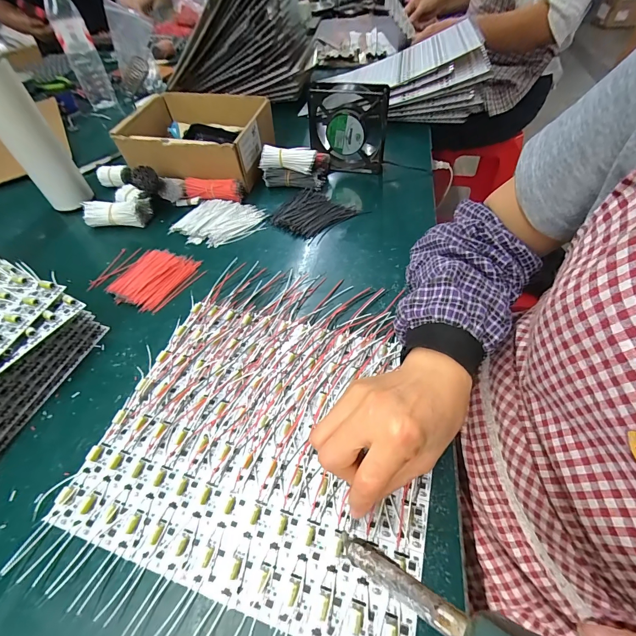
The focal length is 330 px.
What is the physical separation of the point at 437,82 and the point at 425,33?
0.344 m

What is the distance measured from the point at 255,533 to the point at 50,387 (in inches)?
10.49

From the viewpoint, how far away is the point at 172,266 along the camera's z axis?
44.3 centimetres

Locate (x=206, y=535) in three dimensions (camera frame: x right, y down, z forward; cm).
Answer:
(-8.5, 16.7, 25.2)

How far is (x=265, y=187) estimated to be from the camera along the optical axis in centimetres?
56.2

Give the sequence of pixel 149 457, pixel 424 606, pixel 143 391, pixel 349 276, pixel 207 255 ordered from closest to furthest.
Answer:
pixel 424 606, pixel 149 457, pixel 143 391, pixel 349 276, pixel 207 255

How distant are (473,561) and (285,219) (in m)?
0.458

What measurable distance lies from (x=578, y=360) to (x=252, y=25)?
0.831 metres

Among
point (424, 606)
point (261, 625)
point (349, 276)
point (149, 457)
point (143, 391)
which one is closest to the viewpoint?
point (424, 606)

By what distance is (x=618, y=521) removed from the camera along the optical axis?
0.200 metres

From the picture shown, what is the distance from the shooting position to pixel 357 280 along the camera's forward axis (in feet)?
1.348

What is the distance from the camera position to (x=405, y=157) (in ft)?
1.862

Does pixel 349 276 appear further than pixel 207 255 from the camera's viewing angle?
No

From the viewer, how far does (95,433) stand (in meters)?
0.311

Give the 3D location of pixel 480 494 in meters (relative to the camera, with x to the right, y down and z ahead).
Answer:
(0.148, 0.160, 0.299)

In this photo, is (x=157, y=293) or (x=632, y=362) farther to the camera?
(x=157, y=293)

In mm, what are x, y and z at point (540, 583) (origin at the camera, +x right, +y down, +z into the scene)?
(180, 215, 266)

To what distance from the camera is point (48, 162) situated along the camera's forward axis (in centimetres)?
50.2

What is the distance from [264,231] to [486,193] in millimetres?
1332

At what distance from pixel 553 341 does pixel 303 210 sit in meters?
0.366

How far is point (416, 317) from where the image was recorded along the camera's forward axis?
0.972 feet

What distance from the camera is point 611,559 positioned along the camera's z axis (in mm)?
206

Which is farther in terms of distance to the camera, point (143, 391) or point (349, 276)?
point (349, 276)
